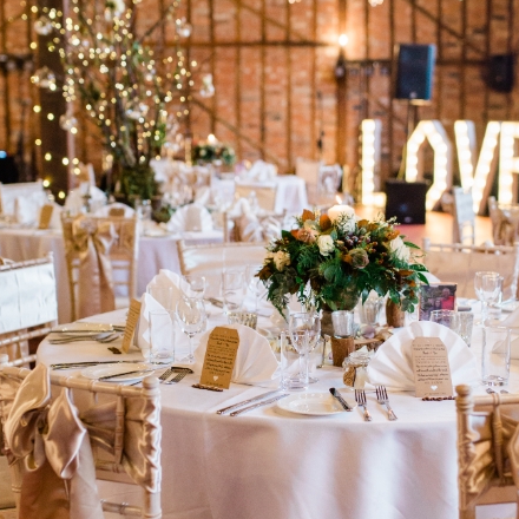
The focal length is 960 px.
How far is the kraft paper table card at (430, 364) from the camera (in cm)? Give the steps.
Opposite edges: (429, 337), (436, 399)
True size ~ 15.5 cm
Apparent size = sqrt((436 - 429)**2 + (399 - 337)**2) = 62 px
Depth = focal length * true size / apparent size = 960 * 15.5 / 62 = 240.0 cm
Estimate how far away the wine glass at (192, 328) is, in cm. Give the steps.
Opposite edges: (179, 299), (193, 361)
True size ~ 18.3 cm
Apparent size = sqrt((193 - 179)**2 + (361 - 299)**2) = 64 px
Depth = focal length * true size / apparent size = 960 * 18.3 / 64 = 274.5 cm
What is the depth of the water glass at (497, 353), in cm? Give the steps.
Opposite edges: (495, 324), (495, 390)
True size ~ 17.4 cm
Apparent size = 390 - 324 = 66 px
Depth = focal length * true size / apparent size = 960 * 17.4 / 66 = 253.1 cm
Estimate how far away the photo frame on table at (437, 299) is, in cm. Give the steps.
Opposite edges: (418, 302), (455, 302)
True size ~ 11.1 cm
Apparent size = 455 - 418 = 37 px
Depth = focal length * true size / apparent size = 960 * 11.1 / 37 = 288.0 cm
